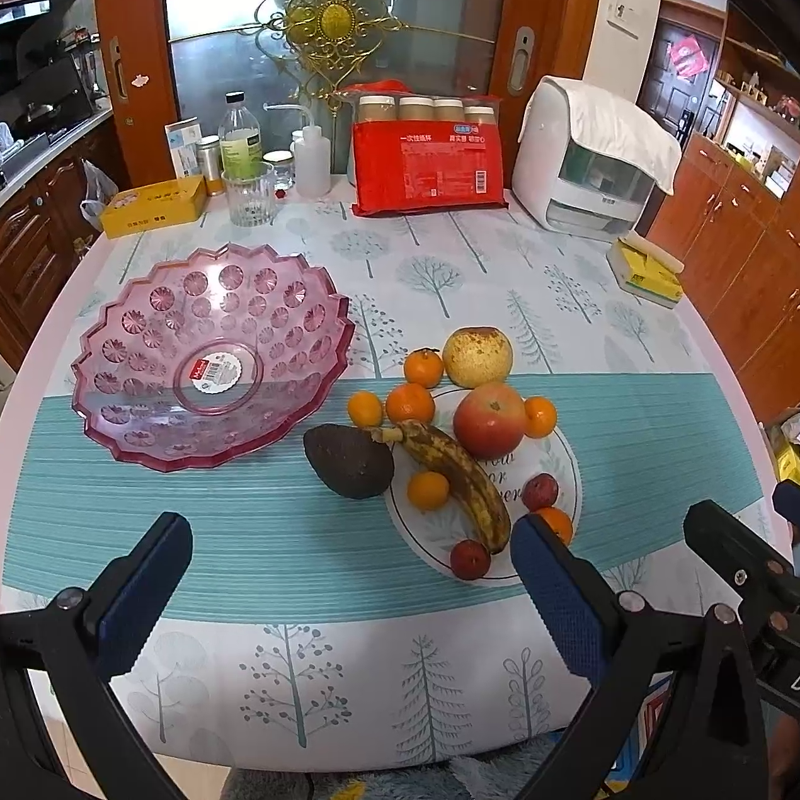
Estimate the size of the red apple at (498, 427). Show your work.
Physical size ≈ 6.3 cm
Edges: (466, 395), (517, 446)
Size in the image = √((517 − 466)² + (446 − 395)²) = 72 px
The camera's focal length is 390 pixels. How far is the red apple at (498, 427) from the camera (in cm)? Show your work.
Depth = focal length × physical size / size in the image = 390 × 6.3 / 72 = 34.1 cm
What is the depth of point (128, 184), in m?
1.62
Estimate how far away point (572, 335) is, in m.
0.45
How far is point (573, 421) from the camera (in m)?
0.38
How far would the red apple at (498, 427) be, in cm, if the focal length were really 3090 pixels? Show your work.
Depth = focal length × physical size / size in the image = 3090 × 6.3 / 72 = 270.4 cm
